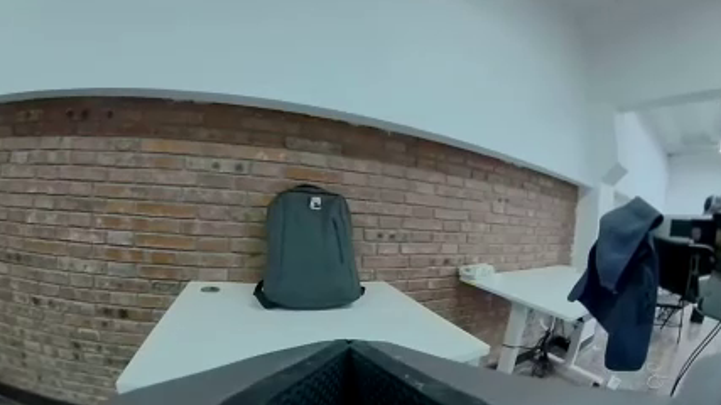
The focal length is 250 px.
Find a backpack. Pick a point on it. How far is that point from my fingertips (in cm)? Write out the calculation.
Where the fingertips would meet: at (358, 336), depth ≈ 11.0 cm
Backpack: at (308, 248), depth ≈ 75.5 cm
Ahead = object depth - fingertip depth = 75.5 - 11.0 = 64.5 cm
Right of the fingertips ≈ -10.6 cm
Down from the fingertips ≈ 3.4 cm
Straight-line distance = √(ahead² + right² + down²) = √(64.5² + (-10.6)² + 3.4²) = 65.5 cm
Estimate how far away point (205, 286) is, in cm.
83.6
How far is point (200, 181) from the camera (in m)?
0.862
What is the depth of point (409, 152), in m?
1.124
